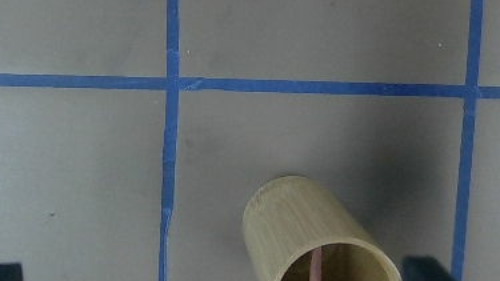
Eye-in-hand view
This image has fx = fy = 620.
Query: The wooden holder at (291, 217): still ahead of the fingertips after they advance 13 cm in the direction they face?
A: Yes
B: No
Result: A
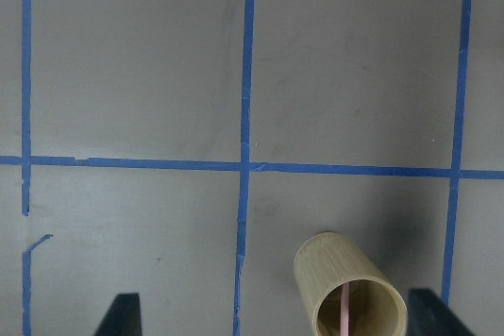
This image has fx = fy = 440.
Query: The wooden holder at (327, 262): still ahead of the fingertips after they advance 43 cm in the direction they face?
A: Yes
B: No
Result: B
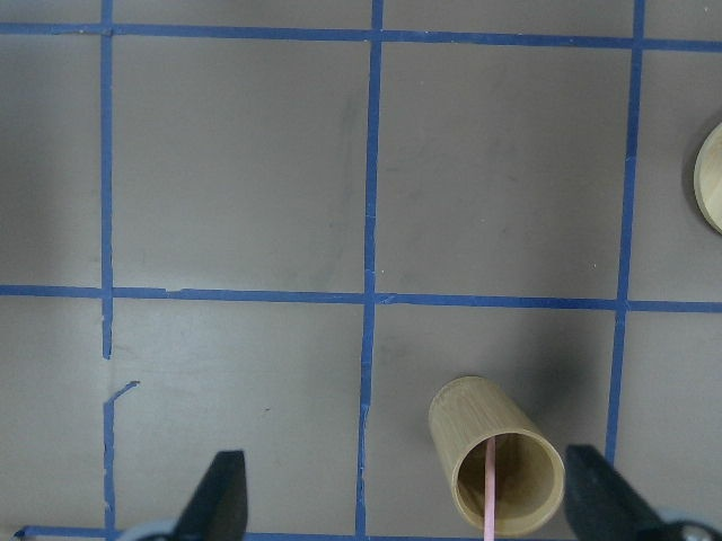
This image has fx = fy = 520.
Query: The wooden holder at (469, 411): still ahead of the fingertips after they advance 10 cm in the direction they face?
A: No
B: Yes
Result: B
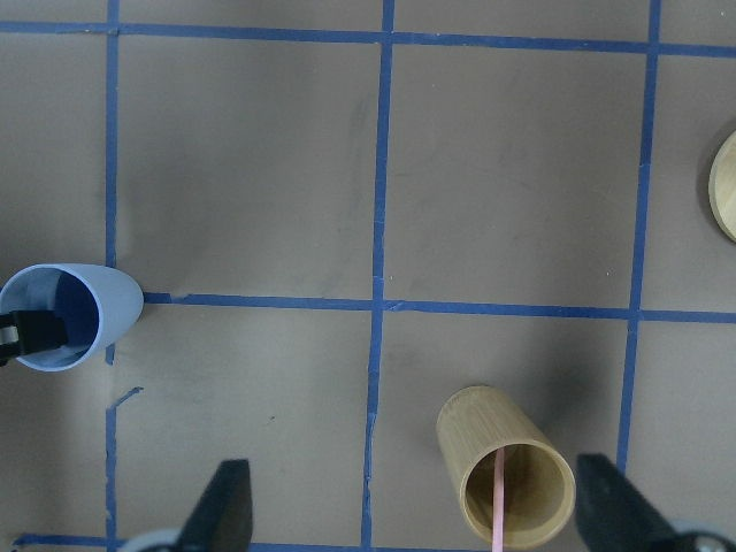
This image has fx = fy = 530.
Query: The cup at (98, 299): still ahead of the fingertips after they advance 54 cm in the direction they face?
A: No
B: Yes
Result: A
